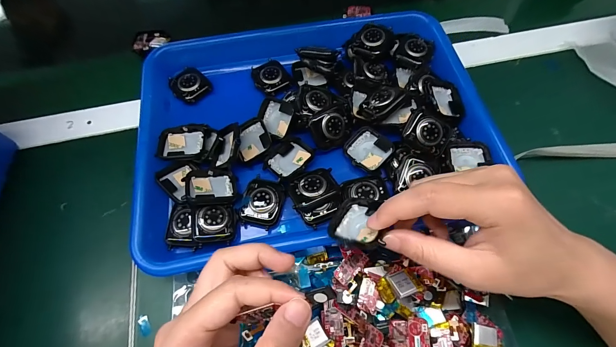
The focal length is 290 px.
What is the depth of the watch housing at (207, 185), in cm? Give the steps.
Endpoints: (185, 187), (236, 187)
True size ≈ 4.6 cm
Size in pixels = 236 - 185 = 51 px
Depth = focal length · true size / size in pixels = 290 · 4.6 / 51 = 26.2 cm
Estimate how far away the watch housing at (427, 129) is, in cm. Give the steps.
Endpoints: (406, 122), (445, 145)
True size ≈ 4.1 cm
Size in pixels = √((445 - 406)² + (145 - 122)²) = 45 px
Depth = focal length · true size / size in pixels = 290 · 4.1 / 45 = 26.4 cm
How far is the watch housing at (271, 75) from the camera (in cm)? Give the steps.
Endpoints: (254, 85), (286, 70)
True size ≈ 3.8 cm
Size in pixels = √((286 - 254)² + (85 - 70)²) = 35 px
Depth = focal length · true size / size in pixels = 290 · 3.8 / 35 = 31.5 cm
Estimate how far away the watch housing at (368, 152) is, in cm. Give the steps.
Endpoints: (382, 135), (353, 164)
True size ≈ 3.9 cm
Size in pixels = √((382 - 353)² + (164 - 135)²) = 41 px
Depth = focal length · true size / size in pixels = 290 · 3.9 / 41 = 27.6 cm
